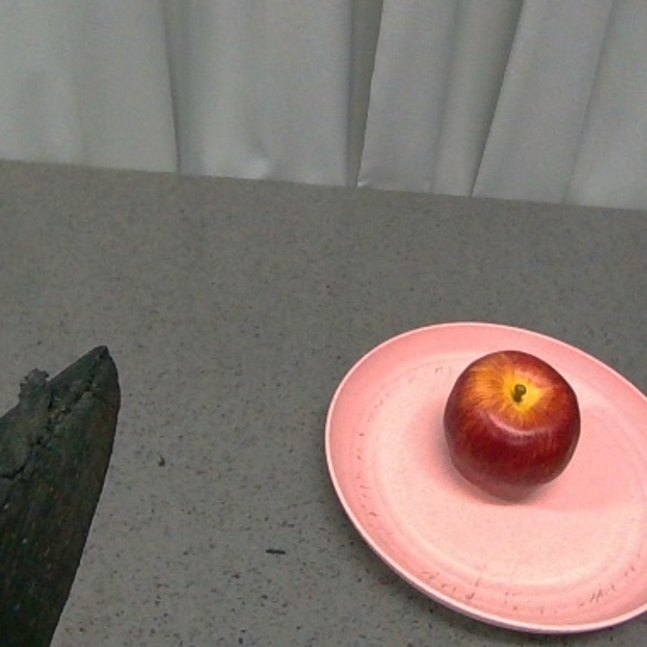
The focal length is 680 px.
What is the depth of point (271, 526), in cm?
39.3
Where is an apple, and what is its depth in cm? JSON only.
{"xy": [513, 409], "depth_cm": 38.2}
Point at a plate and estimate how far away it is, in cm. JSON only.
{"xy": [578, 557], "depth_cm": 38.2}
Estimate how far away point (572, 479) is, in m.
0.424
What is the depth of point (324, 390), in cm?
48.9
